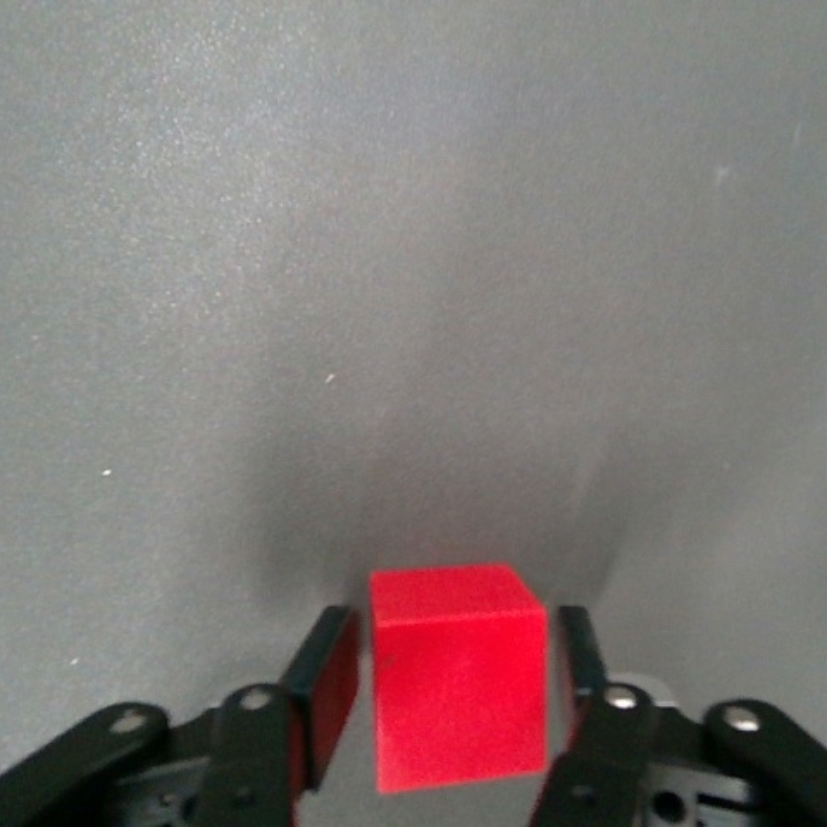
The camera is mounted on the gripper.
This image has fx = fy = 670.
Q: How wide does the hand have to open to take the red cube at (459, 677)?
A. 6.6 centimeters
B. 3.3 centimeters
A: B. 3.3 centimeters
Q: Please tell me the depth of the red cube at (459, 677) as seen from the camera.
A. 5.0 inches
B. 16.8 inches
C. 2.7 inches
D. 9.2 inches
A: A. 5.0 inches
